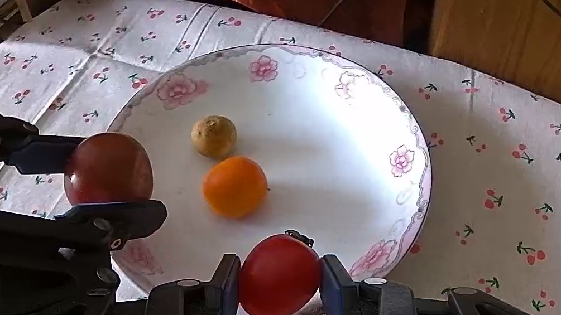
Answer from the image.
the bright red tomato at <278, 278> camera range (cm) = 13.7
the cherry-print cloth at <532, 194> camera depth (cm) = 22.4
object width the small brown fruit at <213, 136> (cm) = 2.7
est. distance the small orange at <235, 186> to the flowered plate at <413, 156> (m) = 0.095
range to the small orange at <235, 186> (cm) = 20.9
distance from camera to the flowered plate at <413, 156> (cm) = 21.4
